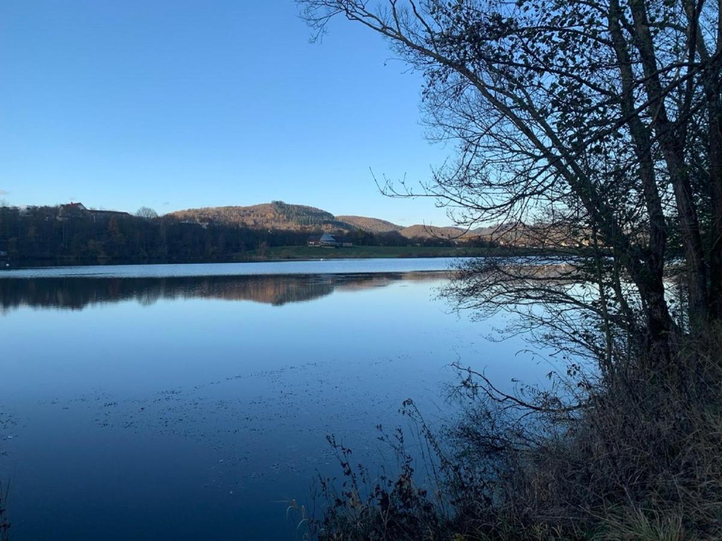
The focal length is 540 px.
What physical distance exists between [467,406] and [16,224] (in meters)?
78.9

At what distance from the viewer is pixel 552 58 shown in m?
5.44

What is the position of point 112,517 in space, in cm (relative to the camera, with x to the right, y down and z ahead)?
(-253, 252, 554)

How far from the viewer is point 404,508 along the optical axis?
4.70 m

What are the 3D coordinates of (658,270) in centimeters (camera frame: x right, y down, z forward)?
(364, 0, 665)

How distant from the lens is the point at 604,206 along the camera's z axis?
5238mm

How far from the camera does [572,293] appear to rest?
8430 millimetres

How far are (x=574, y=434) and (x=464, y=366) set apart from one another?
5568 millimetres

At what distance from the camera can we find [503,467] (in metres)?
5.82

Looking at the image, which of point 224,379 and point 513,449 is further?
point 224,379

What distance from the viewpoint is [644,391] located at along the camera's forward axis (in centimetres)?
517

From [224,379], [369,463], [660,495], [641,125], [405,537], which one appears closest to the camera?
[660,495]

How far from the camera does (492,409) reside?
7.87m

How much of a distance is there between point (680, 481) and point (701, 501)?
0.24m

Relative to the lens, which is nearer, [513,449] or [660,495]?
[660,495]

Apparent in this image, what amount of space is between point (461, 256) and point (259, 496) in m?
4.43

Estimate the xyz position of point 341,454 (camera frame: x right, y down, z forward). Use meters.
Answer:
(-0.24, 2.29, 6.76)

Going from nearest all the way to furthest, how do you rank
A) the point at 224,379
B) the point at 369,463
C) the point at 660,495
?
1. the point at 660,495
2. the point at 369,463
3. the point at 224,379

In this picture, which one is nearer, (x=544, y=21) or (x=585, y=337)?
(x=544, y=21)

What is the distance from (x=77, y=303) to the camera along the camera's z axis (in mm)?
23578

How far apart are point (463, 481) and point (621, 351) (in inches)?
114

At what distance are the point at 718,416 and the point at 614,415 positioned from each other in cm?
77

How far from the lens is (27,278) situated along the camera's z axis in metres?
38.2
